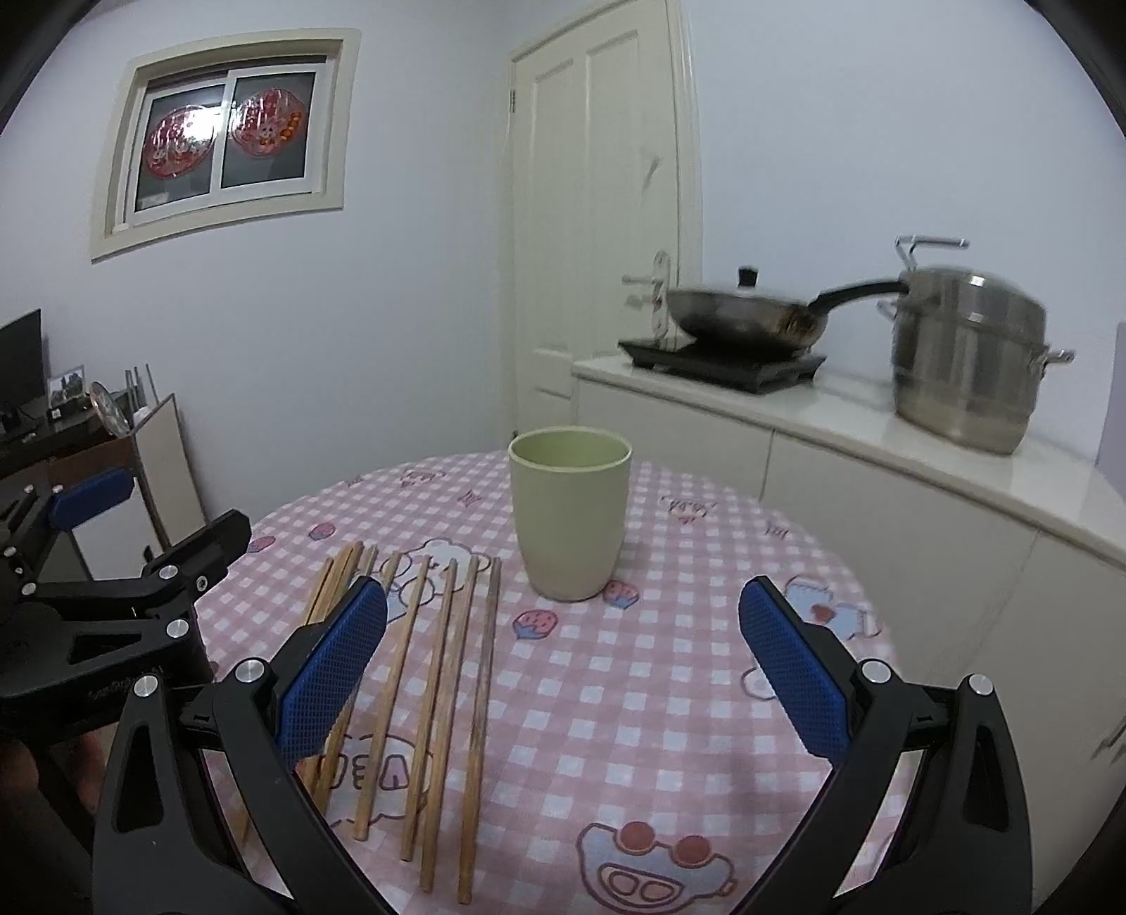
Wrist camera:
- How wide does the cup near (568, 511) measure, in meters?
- 0.071 meters
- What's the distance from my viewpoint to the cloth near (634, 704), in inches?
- 8.0 inches
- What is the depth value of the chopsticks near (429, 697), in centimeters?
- 20.1 centimeters
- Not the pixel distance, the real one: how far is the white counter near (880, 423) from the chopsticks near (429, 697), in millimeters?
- 601 millimeters
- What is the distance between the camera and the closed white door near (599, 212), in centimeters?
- 121.7 centimeters
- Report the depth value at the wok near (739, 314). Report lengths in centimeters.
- 62.1 centimeters
